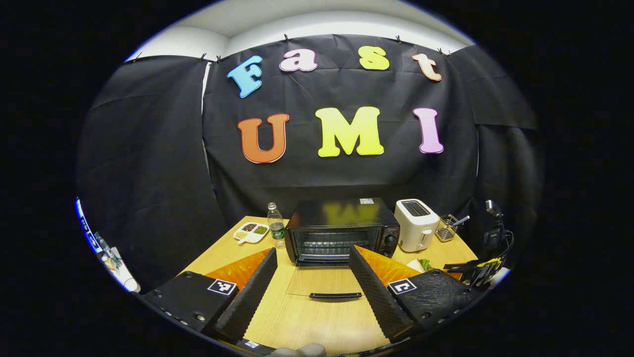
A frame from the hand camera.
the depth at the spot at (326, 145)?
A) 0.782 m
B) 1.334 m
A) 0.782 m
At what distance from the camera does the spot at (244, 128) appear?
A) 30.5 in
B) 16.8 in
A) 30.5 in
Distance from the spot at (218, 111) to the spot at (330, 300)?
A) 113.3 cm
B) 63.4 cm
A) 113.3 cm
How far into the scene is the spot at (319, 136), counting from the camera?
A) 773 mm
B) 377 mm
A) 773 mm
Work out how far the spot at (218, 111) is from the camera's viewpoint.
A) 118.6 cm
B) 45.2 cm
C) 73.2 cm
C) 73.2 cm
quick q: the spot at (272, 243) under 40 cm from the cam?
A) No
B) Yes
A) No
